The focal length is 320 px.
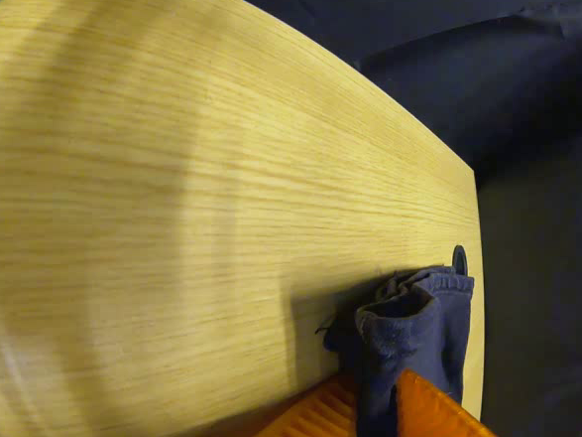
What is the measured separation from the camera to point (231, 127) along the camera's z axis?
4.15 inches

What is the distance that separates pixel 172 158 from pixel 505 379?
1.566 feet

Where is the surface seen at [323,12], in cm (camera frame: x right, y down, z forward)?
(1.9, -33.5, 36.7)

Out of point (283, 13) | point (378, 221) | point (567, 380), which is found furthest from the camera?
point (283, 13)

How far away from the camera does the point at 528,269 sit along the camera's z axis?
1.011 ft

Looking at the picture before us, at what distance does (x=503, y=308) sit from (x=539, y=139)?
0.867 feet

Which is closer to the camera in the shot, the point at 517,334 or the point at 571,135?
the point at 571,135

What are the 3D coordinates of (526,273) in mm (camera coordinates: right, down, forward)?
(291, 78, 310)

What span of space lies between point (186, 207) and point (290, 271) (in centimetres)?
4.7

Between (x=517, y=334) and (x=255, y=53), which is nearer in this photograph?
(x=255, y=53)

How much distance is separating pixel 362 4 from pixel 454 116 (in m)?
0.233

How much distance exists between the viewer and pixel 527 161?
1.034 ft

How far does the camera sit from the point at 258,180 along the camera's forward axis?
0.366 feet

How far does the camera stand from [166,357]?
77 millimetres

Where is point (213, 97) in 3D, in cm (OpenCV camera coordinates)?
(-2.9, -4.6, 10.0)

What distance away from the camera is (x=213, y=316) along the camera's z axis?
9.1 centimetres

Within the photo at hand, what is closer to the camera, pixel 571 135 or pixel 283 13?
pixel 571 135

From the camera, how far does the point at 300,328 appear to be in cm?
11.5

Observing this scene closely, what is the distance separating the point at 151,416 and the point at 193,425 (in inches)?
0.59

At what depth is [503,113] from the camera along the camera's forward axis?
339mm

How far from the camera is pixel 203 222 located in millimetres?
95

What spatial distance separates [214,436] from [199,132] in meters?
0.108

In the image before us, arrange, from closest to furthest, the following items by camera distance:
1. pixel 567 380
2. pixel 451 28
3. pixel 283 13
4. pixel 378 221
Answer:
pixel 378 221
pixel 567 380
pixel 451 28
pixel 283 13
